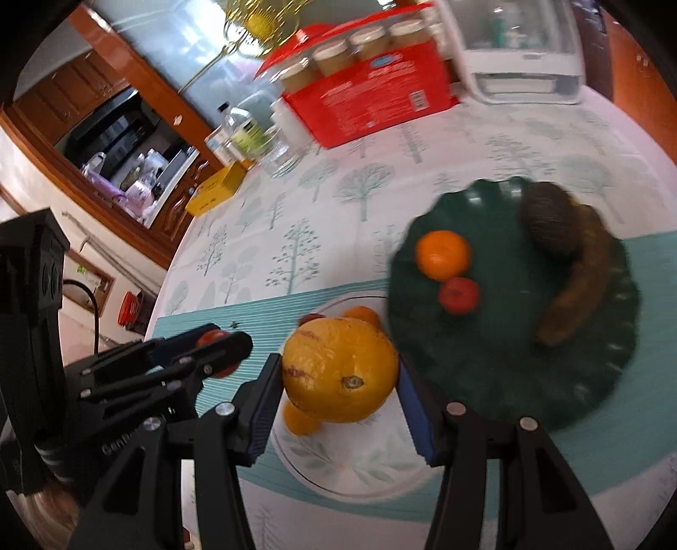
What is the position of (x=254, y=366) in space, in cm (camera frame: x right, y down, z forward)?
(-10.1, 9.0, 28.7)

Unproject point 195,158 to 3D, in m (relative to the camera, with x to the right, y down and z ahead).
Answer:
(-1.021, -0.942, 1.453)

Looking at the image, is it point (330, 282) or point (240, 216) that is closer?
point (330, 282)

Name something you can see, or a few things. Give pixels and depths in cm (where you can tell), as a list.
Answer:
- large yellow citrus (340, 374): 9.6 cm
- dark green scalloped plate (593, 380)
- small red fruit (458, 295): 18.4 cm
- brown banana-shaped fruit (580, 288)

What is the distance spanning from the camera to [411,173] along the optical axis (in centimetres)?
31.8

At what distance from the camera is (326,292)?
0.289 m

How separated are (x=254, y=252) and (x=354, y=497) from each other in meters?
0.362

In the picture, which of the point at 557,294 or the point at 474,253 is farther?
the point at 474,253

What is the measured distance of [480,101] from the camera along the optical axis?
33.5 cm

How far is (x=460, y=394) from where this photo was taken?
0.160 m

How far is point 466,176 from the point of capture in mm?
272

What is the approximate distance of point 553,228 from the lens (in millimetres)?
148

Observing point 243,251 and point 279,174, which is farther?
point 279,174

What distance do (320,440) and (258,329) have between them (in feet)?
0.525

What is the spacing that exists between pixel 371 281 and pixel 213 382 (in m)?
0.251

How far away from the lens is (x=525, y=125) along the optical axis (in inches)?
10.31

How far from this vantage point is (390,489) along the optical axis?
0.530ft

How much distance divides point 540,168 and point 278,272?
0.377 m
